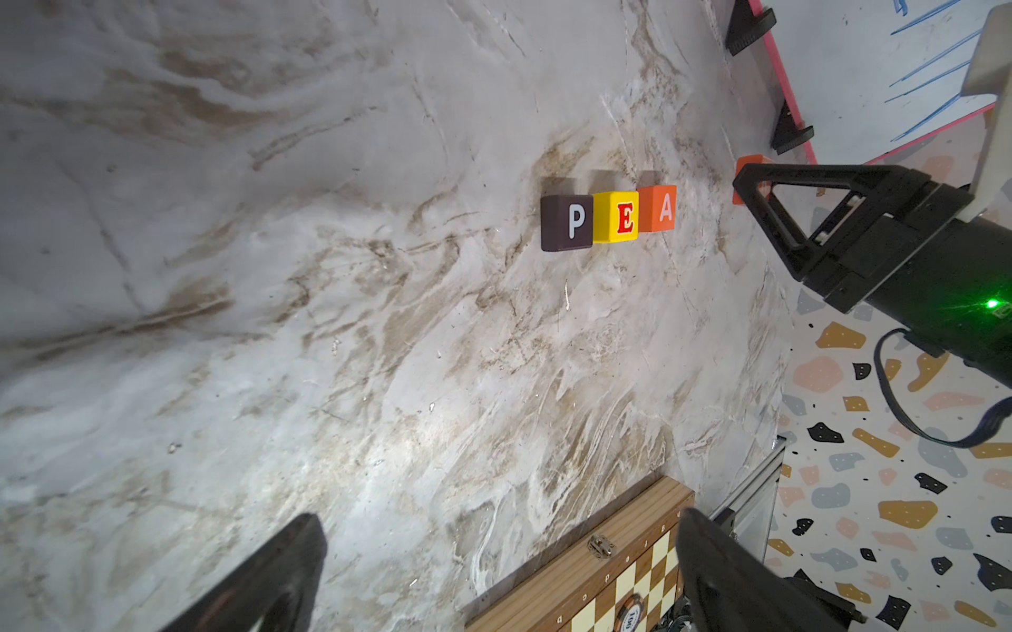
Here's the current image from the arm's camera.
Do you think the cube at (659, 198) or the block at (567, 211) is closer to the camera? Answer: block
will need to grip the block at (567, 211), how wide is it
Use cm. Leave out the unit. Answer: 3.2
